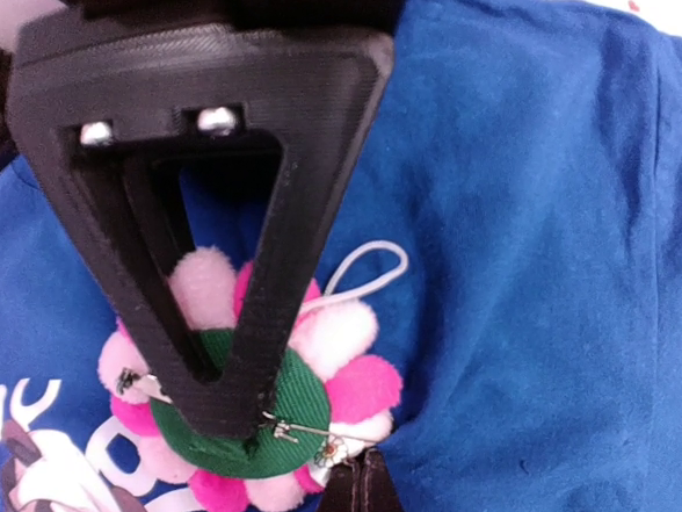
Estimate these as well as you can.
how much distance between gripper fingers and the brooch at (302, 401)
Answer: ~2.8 centimeters
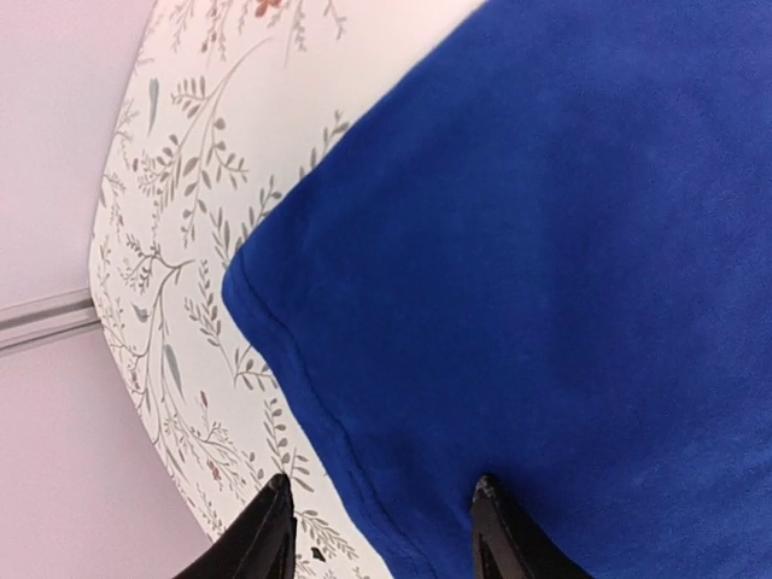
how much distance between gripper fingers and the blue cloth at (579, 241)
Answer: ~7.4 centimeters
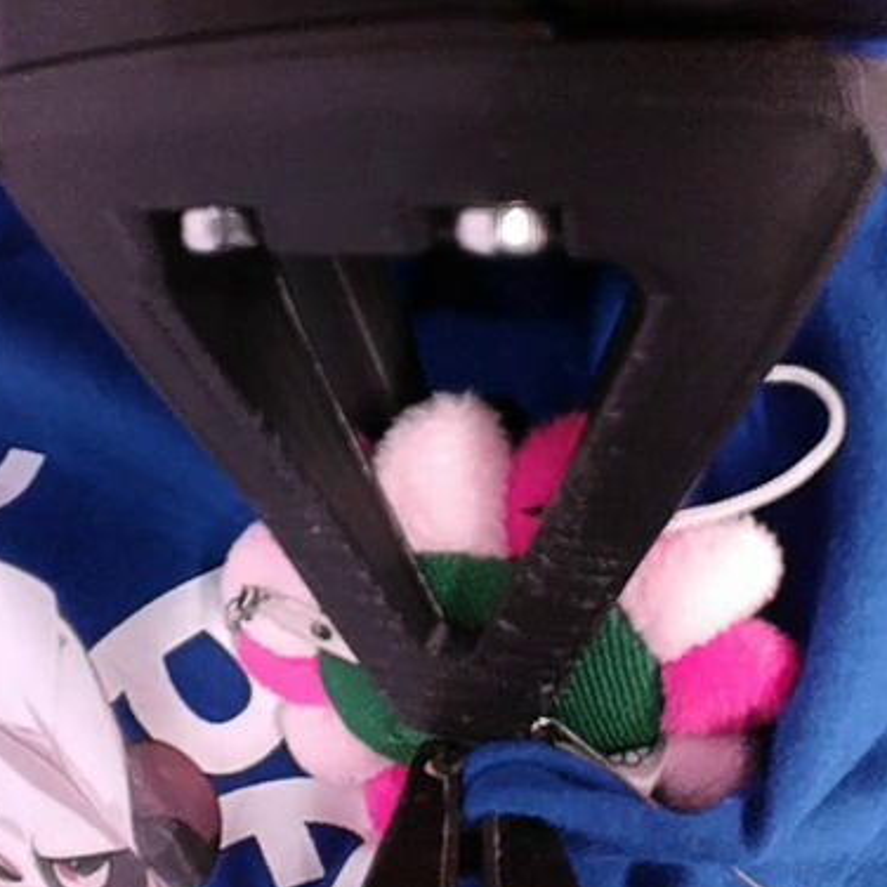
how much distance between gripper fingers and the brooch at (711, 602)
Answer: ~3.9 centimeters
